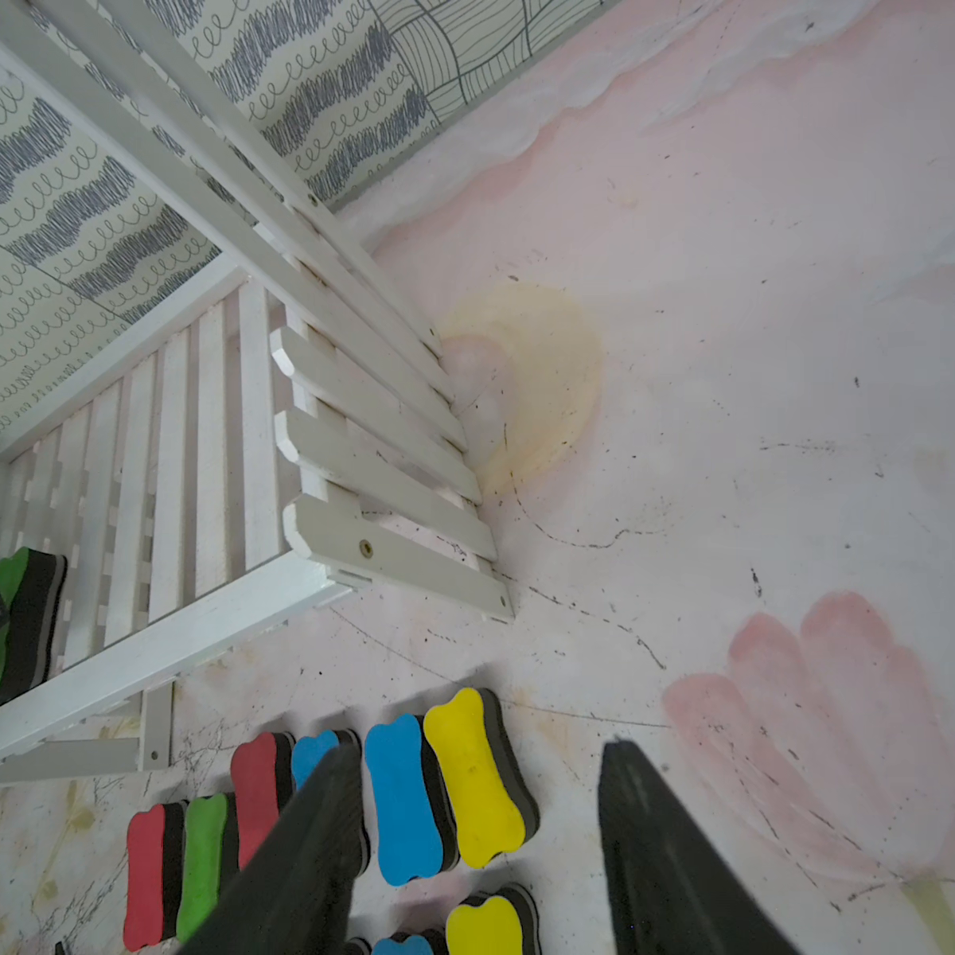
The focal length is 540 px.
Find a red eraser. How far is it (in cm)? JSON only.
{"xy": [261, 761], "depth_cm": 33.2}
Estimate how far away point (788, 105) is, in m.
0.330
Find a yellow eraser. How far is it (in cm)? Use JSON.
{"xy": [489, 797], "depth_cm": 25.8}
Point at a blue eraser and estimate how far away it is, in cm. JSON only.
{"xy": [415, 827], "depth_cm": 27.2}
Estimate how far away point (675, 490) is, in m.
0.287
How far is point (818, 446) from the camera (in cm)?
26.1
